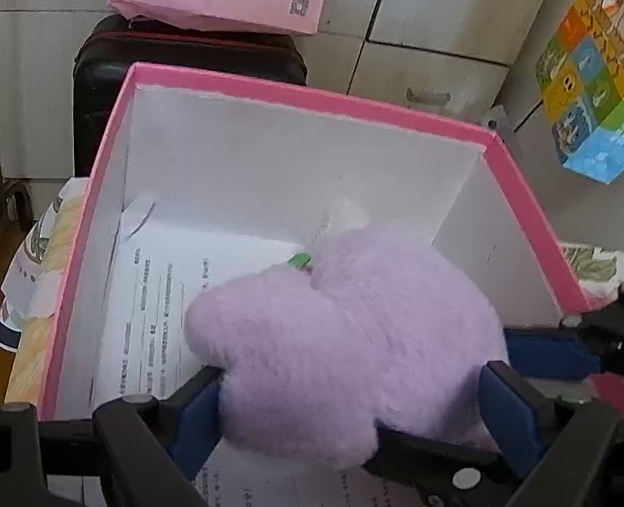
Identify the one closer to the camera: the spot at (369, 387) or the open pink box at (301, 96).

the spot at (369, 387)

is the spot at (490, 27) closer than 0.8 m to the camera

no

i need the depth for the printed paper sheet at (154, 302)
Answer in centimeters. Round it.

29 cm

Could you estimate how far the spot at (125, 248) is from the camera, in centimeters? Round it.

31 cm

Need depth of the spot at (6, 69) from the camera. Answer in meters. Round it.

0.87 m

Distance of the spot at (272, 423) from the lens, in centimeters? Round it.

13 cm

